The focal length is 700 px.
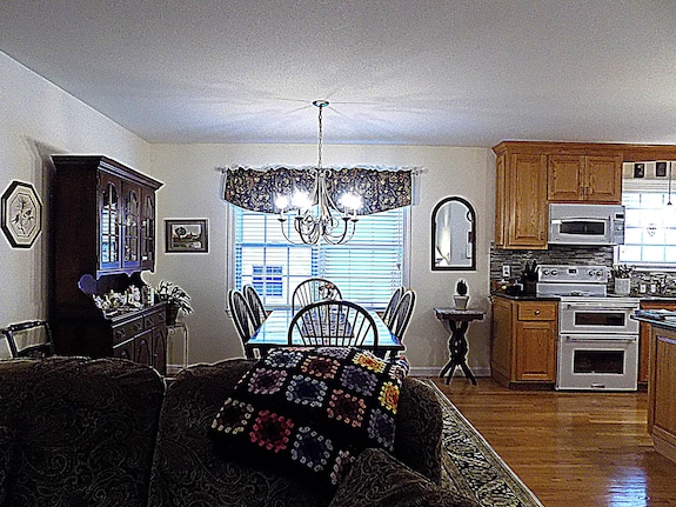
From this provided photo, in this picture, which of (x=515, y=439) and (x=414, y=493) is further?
(x=515, y=439)

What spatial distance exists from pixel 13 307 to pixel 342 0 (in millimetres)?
2706

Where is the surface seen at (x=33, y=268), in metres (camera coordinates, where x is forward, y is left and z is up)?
(4.51, 1.99, -0.10)

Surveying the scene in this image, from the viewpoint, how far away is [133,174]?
18.2ft

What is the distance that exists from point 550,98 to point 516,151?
199 cm

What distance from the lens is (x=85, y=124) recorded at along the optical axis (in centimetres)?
547

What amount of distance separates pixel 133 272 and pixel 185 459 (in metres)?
4.02

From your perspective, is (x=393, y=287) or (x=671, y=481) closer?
(x=671, y=481)

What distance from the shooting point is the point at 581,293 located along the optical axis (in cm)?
731

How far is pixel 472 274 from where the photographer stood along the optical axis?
7488 millimetres

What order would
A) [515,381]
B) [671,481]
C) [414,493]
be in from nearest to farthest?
[414,493]
[671,481]
[515,381]

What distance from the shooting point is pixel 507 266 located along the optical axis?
294 inches

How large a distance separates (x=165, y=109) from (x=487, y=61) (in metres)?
2.72

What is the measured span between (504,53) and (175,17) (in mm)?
1822

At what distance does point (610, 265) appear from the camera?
7.53 meters

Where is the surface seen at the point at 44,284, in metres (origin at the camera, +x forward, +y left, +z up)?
(4.67, 1.99, -0.21)

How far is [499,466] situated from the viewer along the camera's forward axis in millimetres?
4329

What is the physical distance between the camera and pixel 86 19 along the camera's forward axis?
344cm

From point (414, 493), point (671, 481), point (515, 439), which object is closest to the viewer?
point (414, 493)

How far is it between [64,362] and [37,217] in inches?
102

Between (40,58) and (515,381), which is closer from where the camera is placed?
(40,58)

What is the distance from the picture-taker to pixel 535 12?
3272mm

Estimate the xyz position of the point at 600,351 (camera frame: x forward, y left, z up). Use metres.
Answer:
(6.77, -2.54, -0.94)
